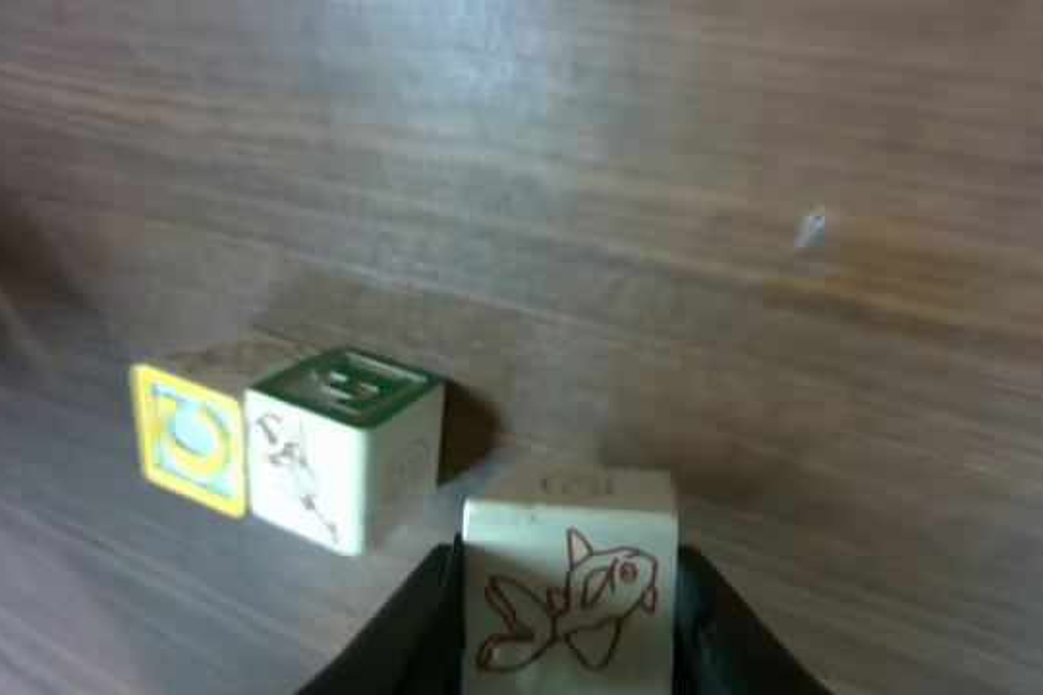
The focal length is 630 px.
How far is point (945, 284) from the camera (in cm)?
10.1
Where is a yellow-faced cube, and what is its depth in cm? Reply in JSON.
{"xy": [188, 385], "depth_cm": 12.7}
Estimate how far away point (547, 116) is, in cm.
11.6
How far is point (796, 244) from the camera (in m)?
0.11
